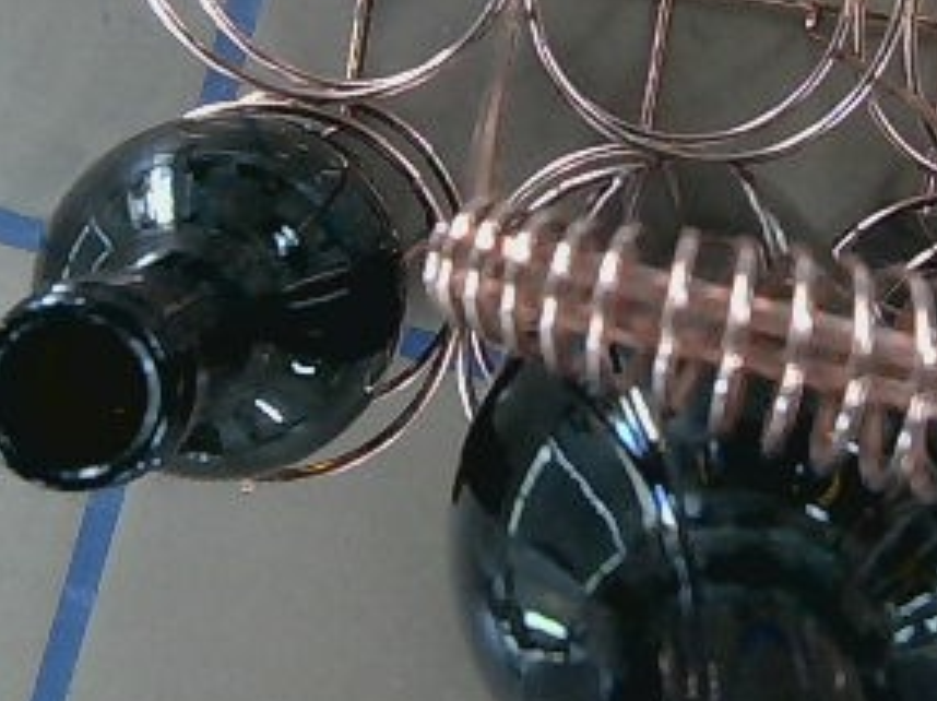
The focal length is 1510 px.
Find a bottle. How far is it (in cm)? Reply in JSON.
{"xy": [204, 329], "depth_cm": 21.5}
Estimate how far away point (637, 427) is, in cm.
17.6
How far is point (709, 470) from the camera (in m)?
0.170
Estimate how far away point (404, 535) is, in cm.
45.9
